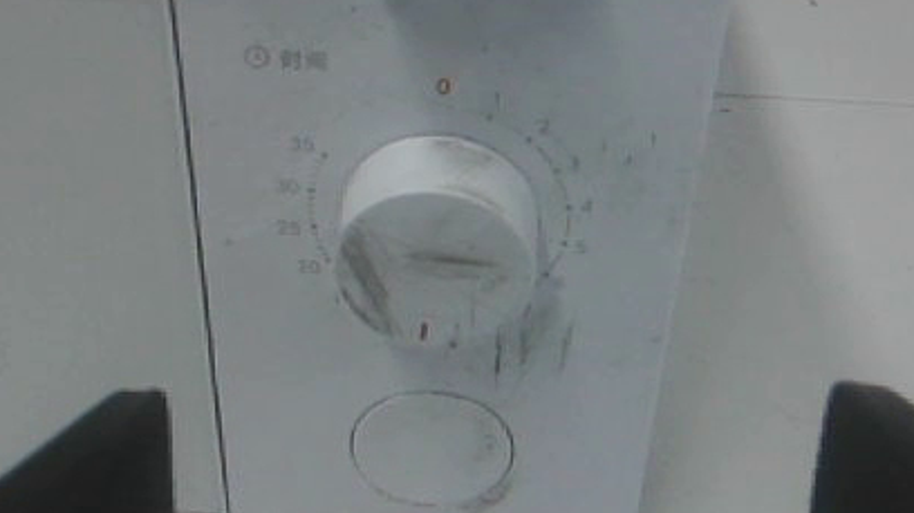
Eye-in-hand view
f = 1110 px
Is the width of the round button above 70 mm? Answer: No
What's the camera's distance to the round button? Use millimetres. Answer: 246 mm
